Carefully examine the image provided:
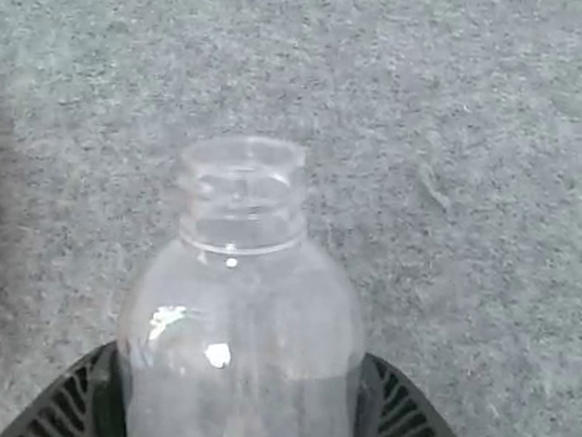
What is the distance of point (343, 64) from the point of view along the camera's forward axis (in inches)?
13.89

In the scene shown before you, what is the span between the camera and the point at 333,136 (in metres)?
0.331

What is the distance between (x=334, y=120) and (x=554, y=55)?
4.83 inches

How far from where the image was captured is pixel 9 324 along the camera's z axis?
276 millimetres

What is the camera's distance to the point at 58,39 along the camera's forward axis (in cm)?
34.7

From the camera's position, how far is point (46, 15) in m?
0.354

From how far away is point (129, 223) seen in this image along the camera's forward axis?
11.85 inches

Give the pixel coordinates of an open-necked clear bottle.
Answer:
[240,353]

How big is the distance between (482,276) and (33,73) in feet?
0.782

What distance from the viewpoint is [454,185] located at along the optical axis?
32.3 cm

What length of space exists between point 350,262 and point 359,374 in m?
0.172

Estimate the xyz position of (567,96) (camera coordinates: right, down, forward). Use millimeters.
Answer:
(137, -60, 354)

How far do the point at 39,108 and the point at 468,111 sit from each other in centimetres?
21.2

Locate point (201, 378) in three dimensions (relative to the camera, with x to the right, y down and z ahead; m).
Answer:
(-0.016, 0.029, 0.118)

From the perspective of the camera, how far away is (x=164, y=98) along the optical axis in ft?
1.097
